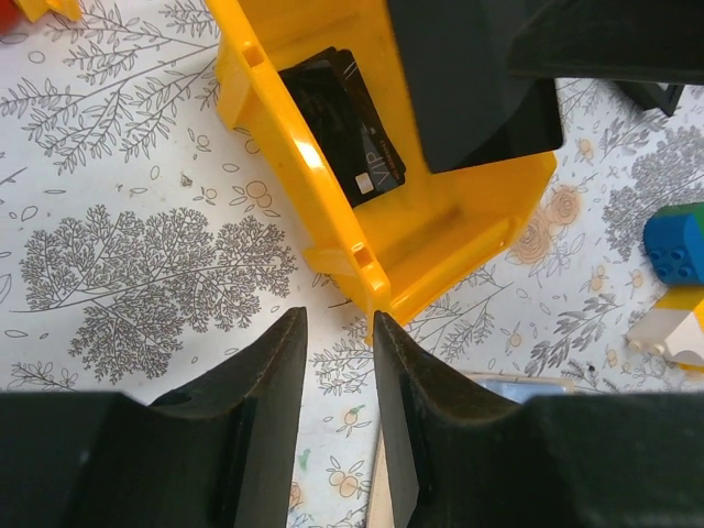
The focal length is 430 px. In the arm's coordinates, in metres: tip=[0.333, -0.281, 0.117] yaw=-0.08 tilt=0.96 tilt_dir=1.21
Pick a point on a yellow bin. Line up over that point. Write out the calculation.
Yellow bin: at (394, 250)
Going straight down, the gripper lands at: (273, 305)
Offset right in the image ≈ 0.075 m
Offset up in the image ≈ 0.033 m
Image right, in the arm's axes = (cos(yaw), sin(yaw)) = (cos(-0.08), sin(-0.08)) = (0.997, -0.080)
Image up, in the arm's axes = (-sin(yaw), cos(yaw)) = (0.080, 0.997)
Move = offset right × image right + offset up × image up = 0.075 × (0.997, -0.080) + 0.033 × (0.080, 0.997) = (0.077, 0.027) m
Goal = tip + move = (0.333, -0.281) + (0.077, 0.027) = (0.410, -0.254) m
Distance to move = √(0.077² + 0.027²) = 0.082 m
Lined up before the move (within 0.02 m)? 0.082 ≥ 0.02, so no
